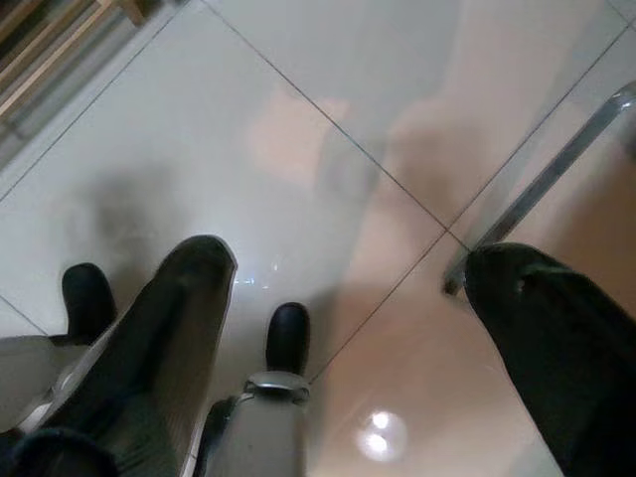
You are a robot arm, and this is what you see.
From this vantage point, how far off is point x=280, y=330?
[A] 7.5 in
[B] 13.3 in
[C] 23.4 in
C
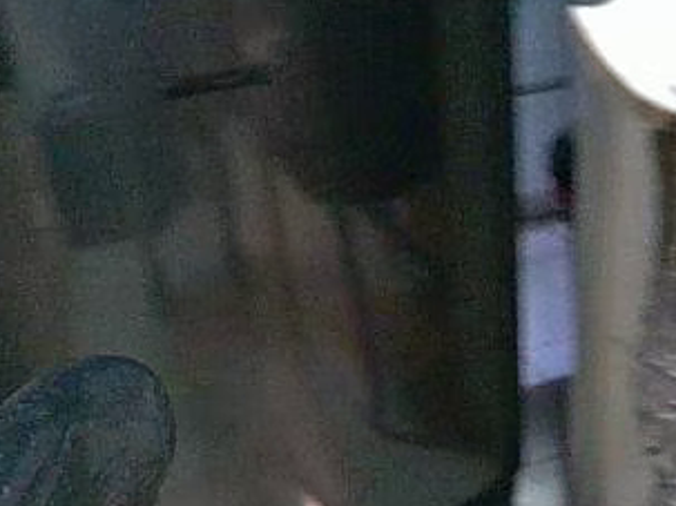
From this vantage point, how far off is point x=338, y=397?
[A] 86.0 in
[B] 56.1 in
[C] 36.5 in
C
